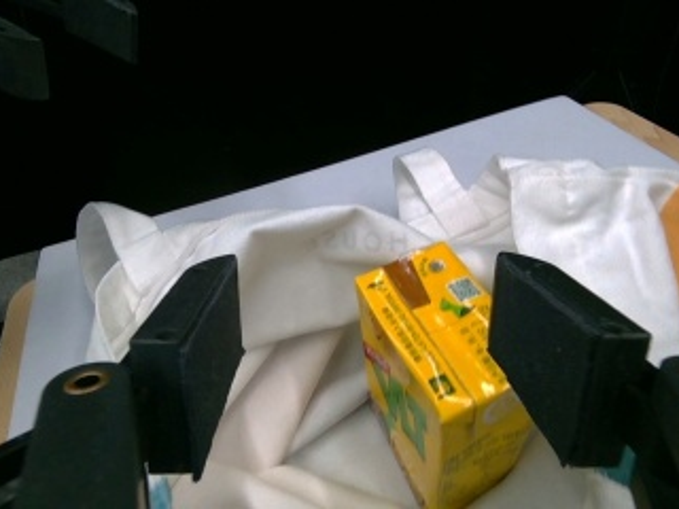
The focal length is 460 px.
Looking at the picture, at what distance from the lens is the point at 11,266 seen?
4.689ft

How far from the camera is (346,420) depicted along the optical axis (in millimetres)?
244

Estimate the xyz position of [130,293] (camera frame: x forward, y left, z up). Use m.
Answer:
(0.207, 0.095, -0.018)

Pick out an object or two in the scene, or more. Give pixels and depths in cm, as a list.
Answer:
- carton (436, 367): 14.5 cm

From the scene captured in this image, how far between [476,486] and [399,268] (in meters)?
0.09

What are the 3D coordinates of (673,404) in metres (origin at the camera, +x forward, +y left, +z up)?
(0.060, -0.043, -0.019)

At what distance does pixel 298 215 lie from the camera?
200mm

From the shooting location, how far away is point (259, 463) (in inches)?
8.40

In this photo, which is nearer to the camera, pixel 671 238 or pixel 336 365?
pixel 671 238

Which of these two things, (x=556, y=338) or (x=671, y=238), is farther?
(x=671, y=238)

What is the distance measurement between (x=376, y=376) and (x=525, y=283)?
0.403 feet

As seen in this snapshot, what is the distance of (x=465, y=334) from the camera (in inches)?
5.92

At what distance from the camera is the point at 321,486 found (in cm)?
20.2

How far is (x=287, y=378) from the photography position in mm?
238

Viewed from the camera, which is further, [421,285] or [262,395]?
[262,395]

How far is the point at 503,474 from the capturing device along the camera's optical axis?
19.0 cm

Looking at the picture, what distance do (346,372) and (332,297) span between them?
0.05 m

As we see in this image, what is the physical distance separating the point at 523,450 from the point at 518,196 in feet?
0.34
